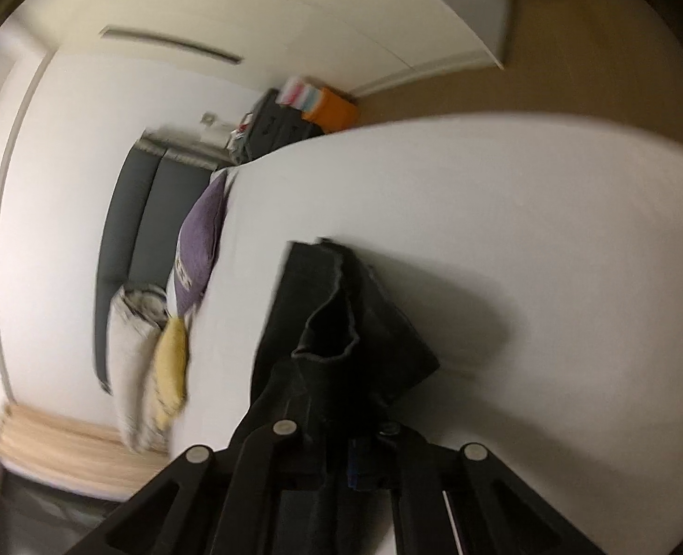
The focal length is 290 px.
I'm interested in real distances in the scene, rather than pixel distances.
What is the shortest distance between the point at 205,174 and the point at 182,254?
133.6cm

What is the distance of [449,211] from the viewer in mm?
137

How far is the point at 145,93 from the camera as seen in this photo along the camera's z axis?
1.67 metres

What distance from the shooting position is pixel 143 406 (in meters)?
1.55

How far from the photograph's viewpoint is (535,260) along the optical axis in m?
0.09

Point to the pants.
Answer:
(333,329)

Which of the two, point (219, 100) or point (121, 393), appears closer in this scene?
point (121, 393)

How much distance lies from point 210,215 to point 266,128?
1186 millimetres

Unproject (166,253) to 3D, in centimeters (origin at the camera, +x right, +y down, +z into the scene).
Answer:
(-133.3, -20.8, 189.8)

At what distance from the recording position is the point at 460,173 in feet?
0.45

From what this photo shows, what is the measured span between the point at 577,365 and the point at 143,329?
1976 millimetres

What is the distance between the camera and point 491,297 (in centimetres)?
10.5

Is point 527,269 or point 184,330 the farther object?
point 184,330

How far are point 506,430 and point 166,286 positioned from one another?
233.0 centimetres

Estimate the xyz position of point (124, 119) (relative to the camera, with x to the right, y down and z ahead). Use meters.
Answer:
(-1.823, -1.394, 1.635)

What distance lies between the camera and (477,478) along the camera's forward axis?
0.05m

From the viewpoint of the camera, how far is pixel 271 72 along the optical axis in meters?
1.72

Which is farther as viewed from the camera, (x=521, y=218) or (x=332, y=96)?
(x=332, y=96)
